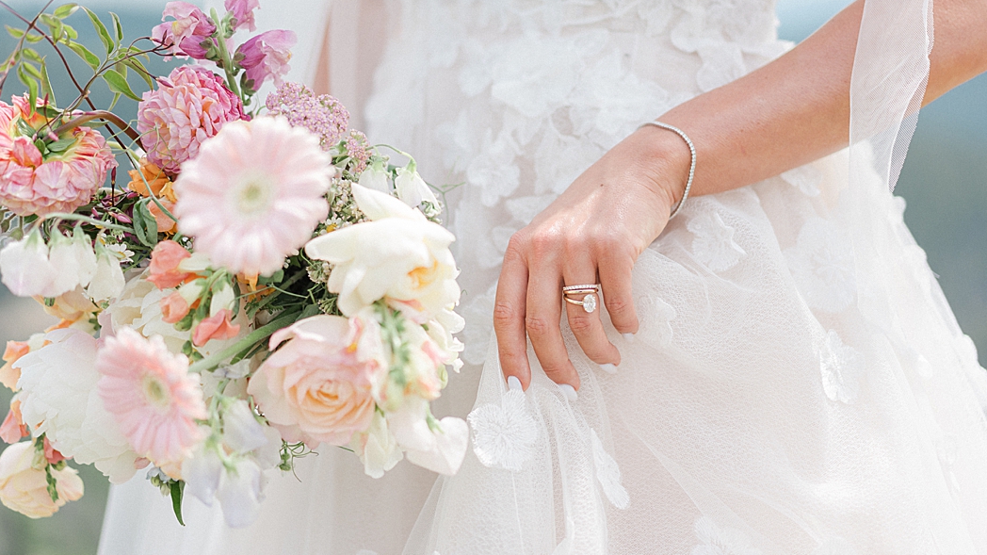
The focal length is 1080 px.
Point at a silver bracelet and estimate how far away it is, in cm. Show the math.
Location: (691, 162)
Opposite edges: (673, 125), (681, 210)
Size in pixels = √((681 − 673)² + (210 − 125)²) = 85 px
Physical size ≈ 5.8 cm
Depth = focal length × physical size / size in pixels = 1080 × 5.8 / 85 = 73.7 cm
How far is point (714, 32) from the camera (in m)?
0.862
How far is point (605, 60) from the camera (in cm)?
84.7
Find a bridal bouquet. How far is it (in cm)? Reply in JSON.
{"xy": [200, 266], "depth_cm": 52.6}
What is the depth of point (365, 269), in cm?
51.6
